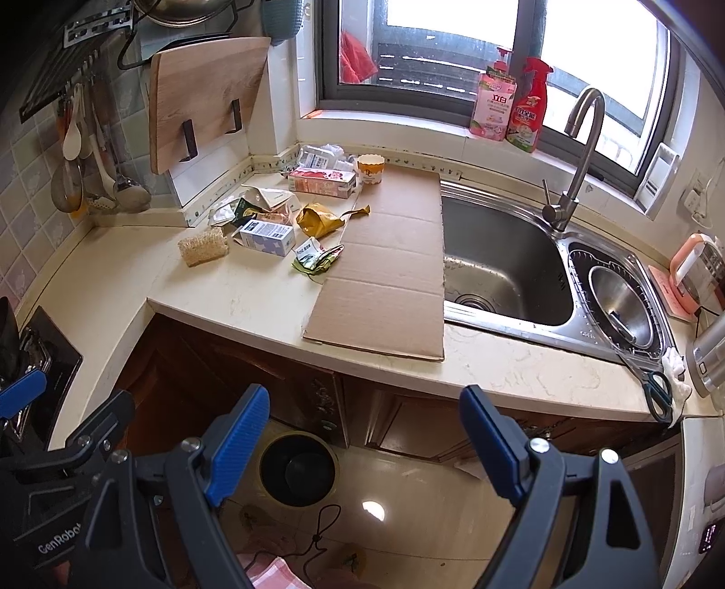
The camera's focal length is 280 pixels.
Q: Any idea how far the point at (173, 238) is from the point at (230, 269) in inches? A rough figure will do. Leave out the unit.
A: 8
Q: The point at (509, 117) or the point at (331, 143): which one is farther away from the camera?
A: point at (331, 143)
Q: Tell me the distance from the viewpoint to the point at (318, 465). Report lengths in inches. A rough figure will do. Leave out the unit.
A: 34
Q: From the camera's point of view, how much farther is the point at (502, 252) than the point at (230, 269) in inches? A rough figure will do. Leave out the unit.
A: 9
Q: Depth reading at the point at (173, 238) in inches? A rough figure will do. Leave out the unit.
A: 18
